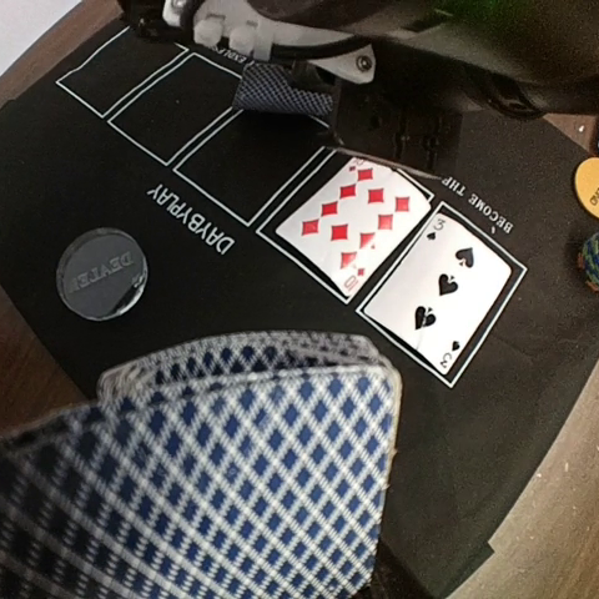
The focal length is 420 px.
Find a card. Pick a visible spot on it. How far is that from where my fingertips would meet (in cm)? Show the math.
Where the fingertips would meet: pixel (254, 526), depth ≈ 9.3 cm
Card: pixel (367, 209), depth ≈ 24.4 cm
Ahead = object depth − fingertip depth = 24.4 − 9.3 = 15.1 cm
Right of the fingertips ≈ 7.0 cm
Down from the fingertips ≈ -11.5 cm
Total distance = √(ahead² + right² + down²) = √(15.1² + 7.0² + (-11.5)²) = 20.2 cm
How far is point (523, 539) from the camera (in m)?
0.188
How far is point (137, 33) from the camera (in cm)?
12.2
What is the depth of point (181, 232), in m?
0.261
